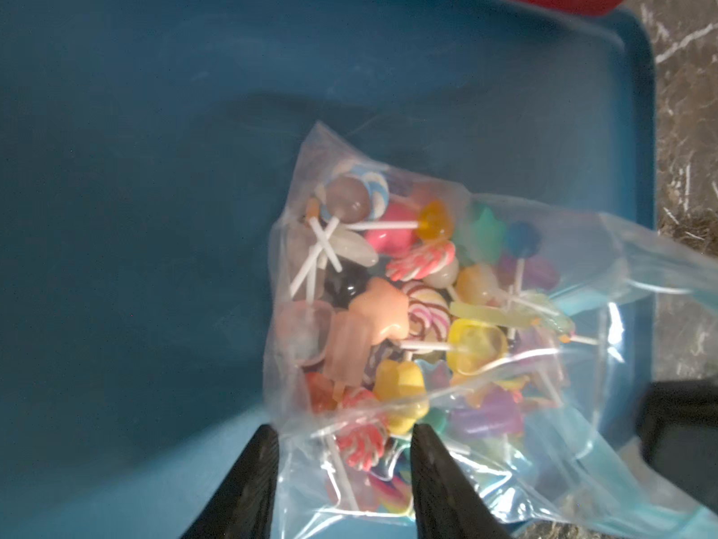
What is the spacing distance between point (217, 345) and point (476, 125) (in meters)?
0.14

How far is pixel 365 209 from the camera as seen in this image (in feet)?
0.34

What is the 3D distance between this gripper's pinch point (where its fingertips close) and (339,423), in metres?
0.005

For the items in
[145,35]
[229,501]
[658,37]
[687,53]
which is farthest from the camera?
[687,53]

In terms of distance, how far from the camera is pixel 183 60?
0.09 metres

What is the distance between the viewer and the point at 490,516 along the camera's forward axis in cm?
6.4

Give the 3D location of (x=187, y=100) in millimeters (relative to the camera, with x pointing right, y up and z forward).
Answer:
(-54, 49, 91)

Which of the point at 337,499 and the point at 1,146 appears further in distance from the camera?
the point at 337,499

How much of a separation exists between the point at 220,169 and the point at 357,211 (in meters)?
0.05

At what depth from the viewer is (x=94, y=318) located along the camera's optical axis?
84mm

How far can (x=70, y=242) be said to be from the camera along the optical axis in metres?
0.08

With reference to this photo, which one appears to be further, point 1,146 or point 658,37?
point 658,37

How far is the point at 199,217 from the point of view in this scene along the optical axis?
0.10 metres

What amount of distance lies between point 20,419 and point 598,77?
30.7 centimetres

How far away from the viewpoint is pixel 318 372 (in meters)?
0.10

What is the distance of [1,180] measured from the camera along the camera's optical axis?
0.07 metres

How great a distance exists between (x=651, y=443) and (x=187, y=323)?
0.13 m

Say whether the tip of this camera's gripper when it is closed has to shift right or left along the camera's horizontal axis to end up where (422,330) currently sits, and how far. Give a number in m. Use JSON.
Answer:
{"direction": "right", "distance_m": 0.027}

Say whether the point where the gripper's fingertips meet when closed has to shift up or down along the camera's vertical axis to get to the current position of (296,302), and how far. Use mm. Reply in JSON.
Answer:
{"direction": "up", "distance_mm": 40}

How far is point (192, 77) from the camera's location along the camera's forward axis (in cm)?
9.2

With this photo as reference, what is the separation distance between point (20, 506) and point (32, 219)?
0.245 feet

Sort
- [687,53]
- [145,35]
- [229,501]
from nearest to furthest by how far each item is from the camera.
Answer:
1. [229,501]
2. [145,35]
3. [687,53]

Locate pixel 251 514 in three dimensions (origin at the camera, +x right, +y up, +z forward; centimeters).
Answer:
(-2.5, -5.2, 6.7)

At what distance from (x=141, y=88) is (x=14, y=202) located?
0.04m

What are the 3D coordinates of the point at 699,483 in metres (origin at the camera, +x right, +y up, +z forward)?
(0.077, -0.045, 0.072)

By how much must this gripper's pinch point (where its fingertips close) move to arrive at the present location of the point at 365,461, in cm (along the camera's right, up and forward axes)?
(0.7, -0.9, 0.6)

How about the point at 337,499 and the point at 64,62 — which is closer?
the point at 64,62
